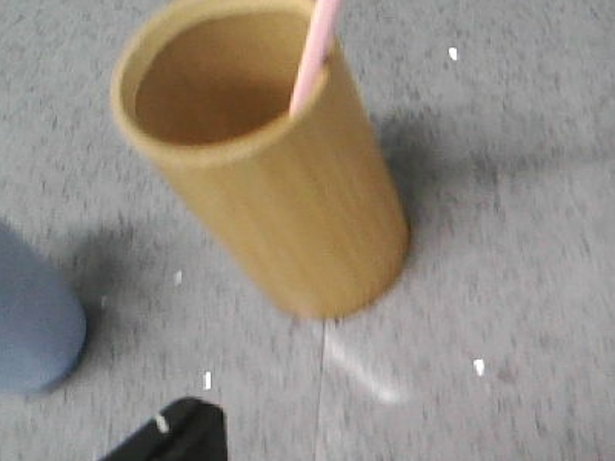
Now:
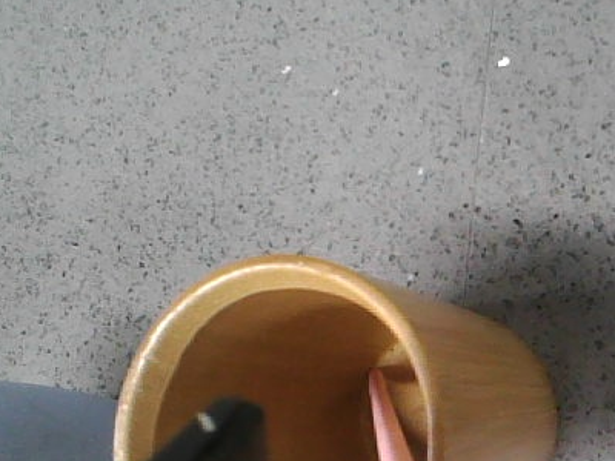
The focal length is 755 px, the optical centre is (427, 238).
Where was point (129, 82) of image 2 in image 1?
[60, 75]
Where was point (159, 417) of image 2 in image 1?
[136, 92]
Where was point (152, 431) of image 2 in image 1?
[132, 96]
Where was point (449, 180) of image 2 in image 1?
hidden
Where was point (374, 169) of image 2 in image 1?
hidden
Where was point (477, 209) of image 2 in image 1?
hidden
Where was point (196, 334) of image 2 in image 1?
[162, 47]
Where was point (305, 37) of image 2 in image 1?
hidden
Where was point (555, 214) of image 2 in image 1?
[398, 108]
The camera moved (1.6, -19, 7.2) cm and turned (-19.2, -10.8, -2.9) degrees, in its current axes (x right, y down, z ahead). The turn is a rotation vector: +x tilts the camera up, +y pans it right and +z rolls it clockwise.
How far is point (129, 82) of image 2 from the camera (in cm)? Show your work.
Match in image 1: (60, 75)
Lens distortion: small
With the camera's turn undone = (60, 75) rotated by (19.2, 10.8, 2.9) degrees = (202, -215)
Shift in y = -215 − 82 = -297 px
Pixels from centre = -215 − 238 = -453 px
Depth = (focal length × move down − pixels from centre × move ahead) ÷ shift = (755 × (-19) − (-453) × 7.2) ÷ (-297) = (-14345 − (-3261.6)) ÷ (-297) = -11083.4 ÷ (-297) = 37.3 cm
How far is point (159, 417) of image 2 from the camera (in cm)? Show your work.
Match in image 1: (136, 92)
Lens distortion: small
With the camera's turn undone = (136, 92) rotated by (19.2, 10.8, 2.9) degrees = (279, -196)
Shift in y = -196 − 417 = -613 px
Pixels from centre = -196 − 238 = -434 px
Depth = (focal length × move down − pixels from centre × move ahead) ÷ shift = (755 × (-19) − (-434) × 7.2) ÷ (-613) = (-14345 − (-3124.8)) ÷ (-613) = -11220.2 ÷ (-613) = 18.3 cm
